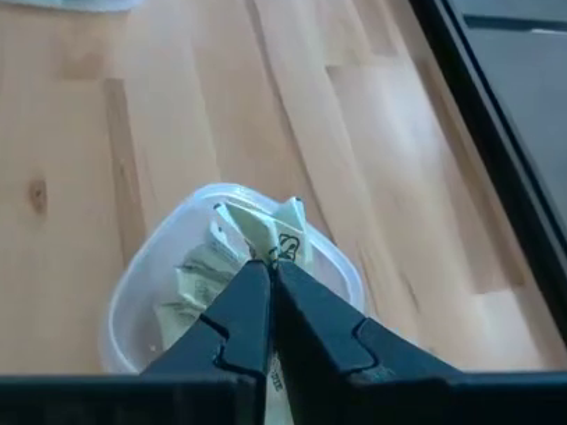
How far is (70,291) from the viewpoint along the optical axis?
19.0 cm

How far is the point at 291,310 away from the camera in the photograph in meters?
0.087

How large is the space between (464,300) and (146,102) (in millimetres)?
209

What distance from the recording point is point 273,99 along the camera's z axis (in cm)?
27.8

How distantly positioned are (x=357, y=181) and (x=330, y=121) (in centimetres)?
4.3

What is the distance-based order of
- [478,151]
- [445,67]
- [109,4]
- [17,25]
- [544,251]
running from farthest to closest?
[445,67], [478,151], [544,251], [109,4], [17,25]

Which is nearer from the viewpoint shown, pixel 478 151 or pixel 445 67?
pixel 478 151

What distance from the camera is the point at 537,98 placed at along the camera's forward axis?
5.775 feet

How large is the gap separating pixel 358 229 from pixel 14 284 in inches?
6.92

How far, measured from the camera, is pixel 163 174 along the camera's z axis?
0.753ft

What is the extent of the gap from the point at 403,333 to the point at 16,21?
269 mm

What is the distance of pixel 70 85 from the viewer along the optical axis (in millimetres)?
230

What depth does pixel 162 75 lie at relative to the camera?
25.5 cm

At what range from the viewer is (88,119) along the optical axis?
226 millimetres

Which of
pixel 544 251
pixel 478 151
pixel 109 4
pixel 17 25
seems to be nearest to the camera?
pixel 17 25

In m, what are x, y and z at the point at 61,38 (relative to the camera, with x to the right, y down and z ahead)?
(-0.124, -0.098, 0.240)

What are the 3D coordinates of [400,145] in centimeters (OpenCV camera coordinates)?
(7.4, -4.3, 30.0)

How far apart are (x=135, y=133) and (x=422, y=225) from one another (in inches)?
6.83

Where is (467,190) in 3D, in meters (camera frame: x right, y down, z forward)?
(0.117, -0.014, 0.304)

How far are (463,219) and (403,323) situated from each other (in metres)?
0.086

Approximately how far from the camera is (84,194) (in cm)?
21.0

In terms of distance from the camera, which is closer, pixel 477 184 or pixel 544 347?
pixel 544 347
